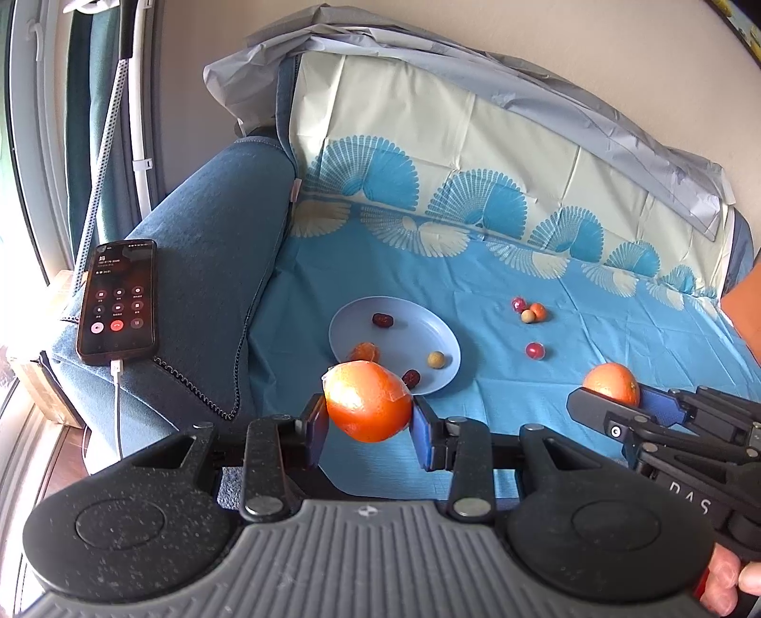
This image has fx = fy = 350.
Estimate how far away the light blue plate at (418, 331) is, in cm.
53.0
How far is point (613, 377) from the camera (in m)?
0.156
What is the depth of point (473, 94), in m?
0.683
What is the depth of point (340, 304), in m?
0.590
